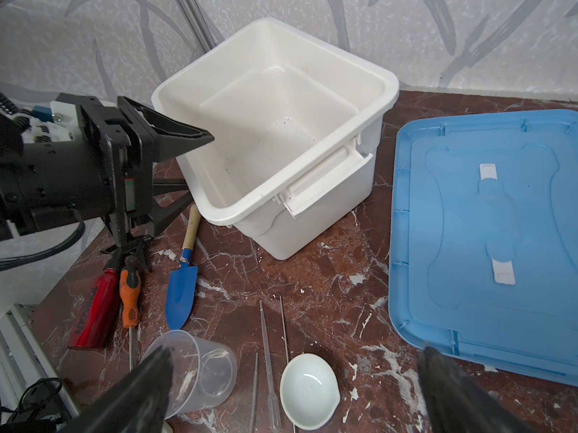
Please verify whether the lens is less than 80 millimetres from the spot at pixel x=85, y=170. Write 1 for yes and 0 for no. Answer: 0
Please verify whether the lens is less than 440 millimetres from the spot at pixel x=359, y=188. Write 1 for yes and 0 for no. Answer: 1
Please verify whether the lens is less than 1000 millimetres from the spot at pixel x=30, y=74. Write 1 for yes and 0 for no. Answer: 1
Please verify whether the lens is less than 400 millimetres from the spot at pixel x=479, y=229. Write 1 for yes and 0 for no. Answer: 1
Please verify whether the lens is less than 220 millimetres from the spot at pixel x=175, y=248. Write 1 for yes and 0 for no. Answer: 0
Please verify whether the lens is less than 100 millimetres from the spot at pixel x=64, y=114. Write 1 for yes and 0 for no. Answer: 0
